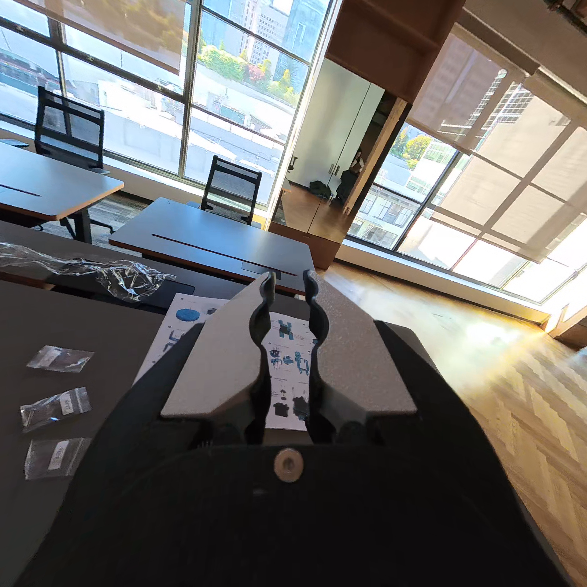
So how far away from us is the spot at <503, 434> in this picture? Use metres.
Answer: 2.139 m
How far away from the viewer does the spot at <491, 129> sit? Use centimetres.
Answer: 309.0 cm
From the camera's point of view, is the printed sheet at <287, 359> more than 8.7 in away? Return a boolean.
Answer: True
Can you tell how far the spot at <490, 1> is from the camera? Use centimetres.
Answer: 222.7 cm
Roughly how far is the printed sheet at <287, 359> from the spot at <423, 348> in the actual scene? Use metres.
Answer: 0.478 m
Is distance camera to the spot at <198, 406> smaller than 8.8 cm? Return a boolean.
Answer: True
